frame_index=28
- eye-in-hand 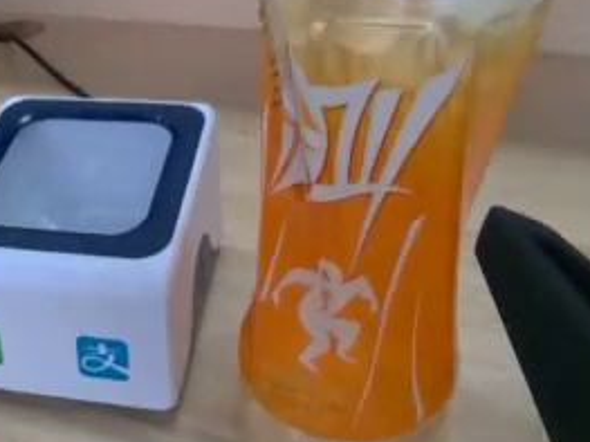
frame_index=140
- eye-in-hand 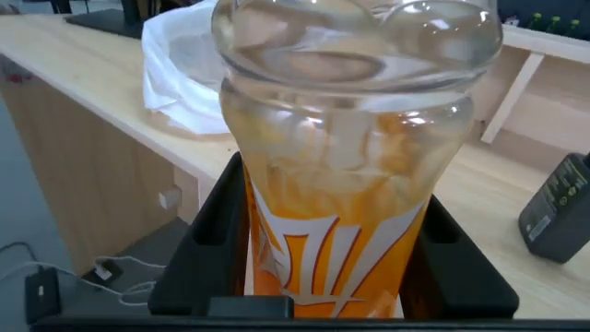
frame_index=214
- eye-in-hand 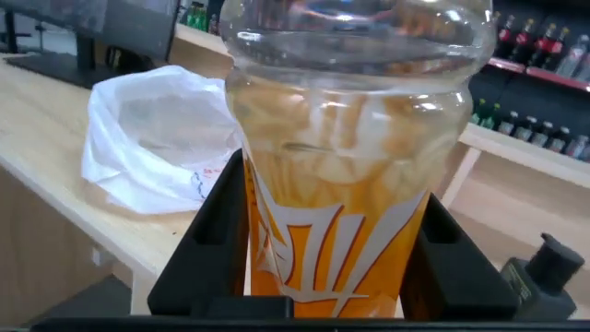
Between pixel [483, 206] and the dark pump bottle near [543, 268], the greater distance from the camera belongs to pixel [483, 206].
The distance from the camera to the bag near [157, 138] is 21.3 in.
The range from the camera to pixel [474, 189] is 23.9 in.
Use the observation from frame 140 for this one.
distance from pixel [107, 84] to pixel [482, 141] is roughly 26.7 in
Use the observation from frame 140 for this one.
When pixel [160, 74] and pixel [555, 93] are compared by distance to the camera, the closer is pixel [160, 74].
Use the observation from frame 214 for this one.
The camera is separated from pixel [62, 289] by 44.6 in.
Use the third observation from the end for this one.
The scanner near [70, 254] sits 9.1 in from the camera.
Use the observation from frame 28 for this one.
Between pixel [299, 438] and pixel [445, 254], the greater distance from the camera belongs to pixel [299, 438].
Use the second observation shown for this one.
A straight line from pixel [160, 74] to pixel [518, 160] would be 22.8 in long.
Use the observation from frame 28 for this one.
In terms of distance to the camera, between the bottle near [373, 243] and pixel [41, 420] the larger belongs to pixel [41, 420].
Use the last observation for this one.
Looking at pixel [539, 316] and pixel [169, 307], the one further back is pixel [539, 316].
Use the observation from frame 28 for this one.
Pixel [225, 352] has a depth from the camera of 11.0 in.
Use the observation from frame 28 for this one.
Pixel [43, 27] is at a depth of 22.5 in.
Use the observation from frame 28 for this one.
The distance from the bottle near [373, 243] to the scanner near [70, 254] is 4.0 in.
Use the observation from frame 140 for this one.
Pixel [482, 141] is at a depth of 21.2 in.
